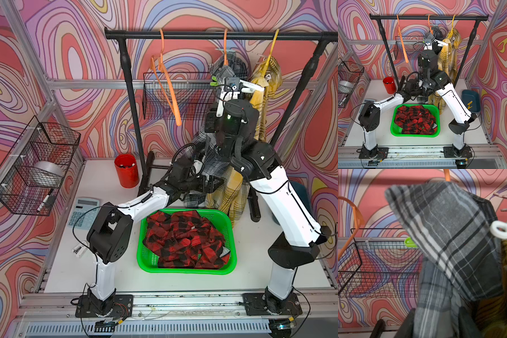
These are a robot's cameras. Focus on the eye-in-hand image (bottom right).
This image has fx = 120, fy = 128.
**Point (389, 172) from point (396, 301), distance? Use centimetres. No need to be exact.**
About 52 cm.

**Out of point (396, 301) and point (389, 172), which is closer in?**
Point (389, 172).

**Is point (410, 234) further back in the scene than point (386, 276)?**
Nope.

**Estimate the depth separation of point (345, 316) relative to point (469, 331). Use centimetres. No need to be exact.**
About 63 cm.

**the depth at point (409, 186)? Use centimetres. No need to be exact.**
About 8 cm.

